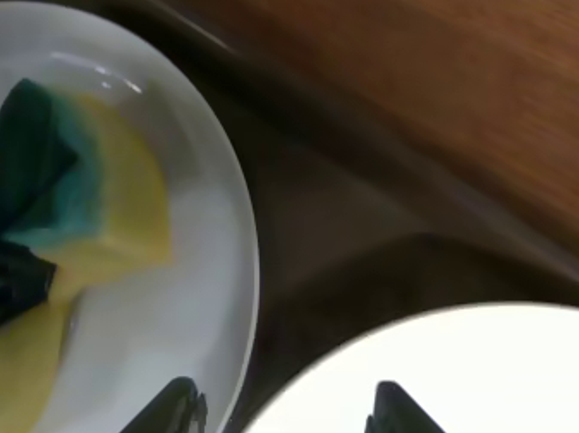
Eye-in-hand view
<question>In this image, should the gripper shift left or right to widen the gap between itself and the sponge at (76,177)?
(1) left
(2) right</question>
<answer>(2) right</answer>
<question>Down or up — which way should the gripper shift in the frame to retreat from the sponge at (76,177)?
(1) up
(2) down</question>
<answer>(2) down</answer>
